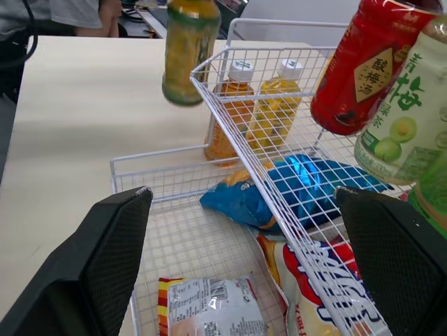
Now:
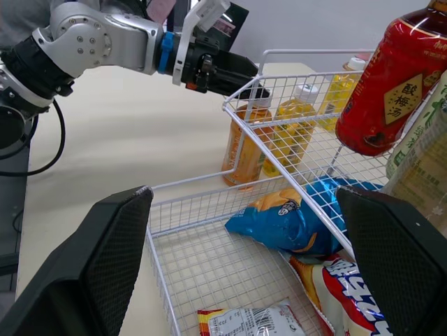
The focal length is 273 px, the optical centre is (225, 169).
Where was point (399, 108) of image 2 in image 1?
[370, 85]
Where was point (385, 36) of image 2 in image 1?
[359, 7]
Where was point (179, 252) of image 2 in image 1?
[151, 223]
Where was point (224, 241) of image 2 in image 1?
[197, 215]
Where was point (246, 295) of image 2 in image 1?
[212, 267]
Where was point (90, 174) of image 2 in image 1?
[71, 144]
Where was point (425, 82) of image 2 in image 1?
[396, 57]
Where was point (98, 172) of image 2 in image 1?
[79, 142]
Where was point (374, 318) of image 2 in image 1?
[322, 293]
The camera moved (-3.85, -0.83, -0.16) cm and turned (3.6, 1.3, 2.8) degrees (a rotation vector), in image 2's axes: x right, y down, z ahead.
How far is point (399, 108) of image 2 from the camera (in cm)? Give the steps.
In image 1: (370, 85)
Lens distortion: small
With the camera's turn undone = (370, 85) rotated by (-3.6, -1.3, -2.8) degrees = (356, 98)
Shift in x = 356 - 399 = -43 px
Pixels from centre = 356 - 225 = 131 px
Depth = (focal length · move right - pixels from centre · move ahead) / shift = (273 · (-3.85) - 131 · (-0.16)) / (-43) = (-1051.05 - (-20.96)) / (-43) = -1030.09 / (-43) = 24.0 cm
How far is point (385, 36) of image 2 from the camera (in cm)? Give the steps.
In image 1: (359, 7)
Lens distortion: small
With the camera's turn undone = (359, 7) rotated by (-3.6, -1.3, -2.8) degrees = (340, 25)
Shift in x = 340 - 385 = -45 px
Pixels from centre = 340 - 225 = 115 px
Depth = (focal length · move right - pixels from centre · move ahead) / shift = (273 · (-3.85) - 115 · (-0.16)) / (-45) = (-1051.05 - (-18.4)) / (-45) = -1032.65 / (-45) = 22.9 cm
